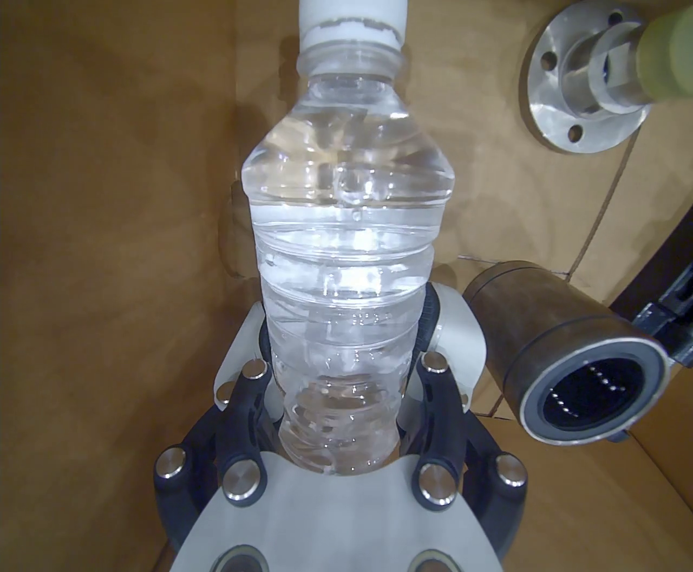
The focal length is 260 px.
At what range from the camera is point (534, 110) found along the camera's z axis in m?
0.101

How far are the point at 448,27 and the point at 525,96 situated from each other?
0.142 ft

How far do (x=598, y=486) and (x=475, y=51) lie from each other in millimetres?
249

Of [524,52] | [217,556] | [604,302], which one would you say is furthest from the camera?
[604,302]

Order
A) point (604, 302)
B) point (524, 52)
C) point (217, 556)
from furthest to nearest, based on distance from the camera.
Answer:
point (604, 302)
point (524, 52)
point (217, 556)

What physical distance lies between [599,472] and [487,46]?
0.250m

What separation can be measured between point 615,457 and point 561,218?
0.565ft

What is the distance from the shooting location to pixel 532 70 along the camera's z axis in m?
0.096

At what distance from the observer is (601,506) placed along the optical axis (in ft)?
0.446

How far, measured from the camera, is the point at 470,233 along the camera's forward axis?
136 millimetres

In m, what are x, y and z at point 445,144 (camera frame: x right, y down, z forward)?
(0.050, -0.068, 0.119)

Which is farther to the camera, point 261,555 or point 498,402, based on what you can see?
point 498,402

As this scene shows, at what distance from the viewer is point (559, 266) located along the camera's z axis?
0.451 feet

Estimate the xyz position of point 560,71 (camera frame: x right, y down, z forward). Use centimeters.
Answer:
(9.0, -8.9, 9.3)

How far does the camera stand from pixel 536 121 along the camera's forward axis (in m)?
0.103

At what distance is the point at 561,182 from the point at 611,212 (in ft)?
0.109

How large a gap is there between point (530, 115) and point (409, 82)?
0.178 ft

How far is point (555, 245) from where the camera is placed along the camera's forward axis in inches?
5.23

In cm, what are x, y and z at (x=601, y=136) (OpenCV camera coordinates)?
(11.3, -6.7, 10.1)

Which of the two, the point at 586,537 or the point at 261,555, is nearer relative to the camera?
the point at 261,555

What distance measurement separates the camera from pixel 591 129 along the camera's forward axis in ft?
0.327

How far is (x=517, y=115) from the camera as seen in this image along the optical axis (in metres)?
0.110
